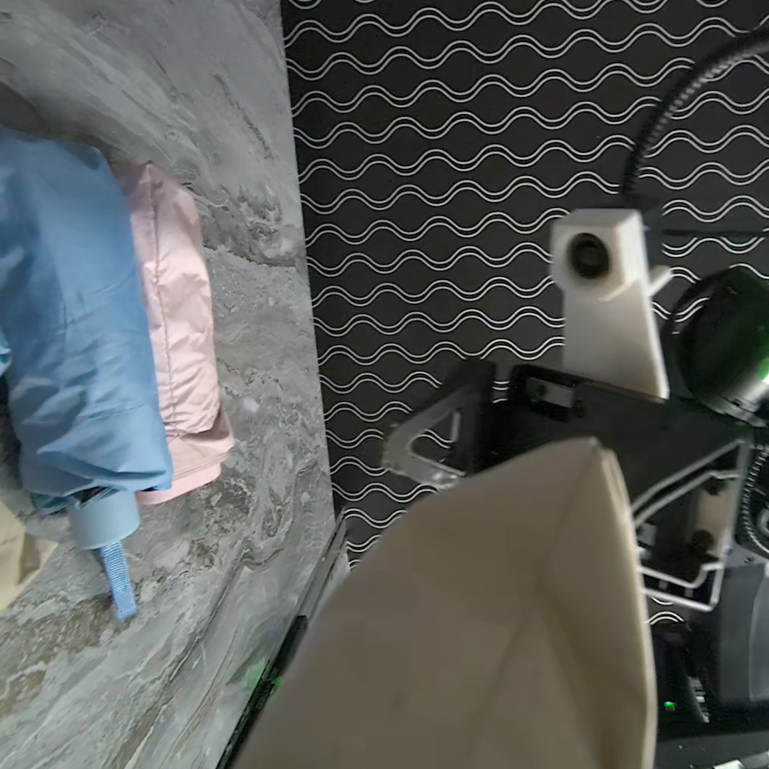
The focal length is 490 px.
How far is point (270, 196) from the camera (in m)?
0.558
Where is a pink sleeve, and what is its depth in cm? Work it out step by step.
Position in the image: (179, 303)
Endpoints: (169, 177), (186, 492)
Span in the image = sqrt((186 - 169)^2 + (492 - 177)^2) = 315 px
Physical span ≈ 18.0 cm
Distance from the camera = focal length * physical span / span in the image = 490 * 18.0 / 315 = 28.0 cm
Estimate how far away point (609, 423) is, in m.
0.226
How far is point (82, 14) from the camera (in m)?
0.292
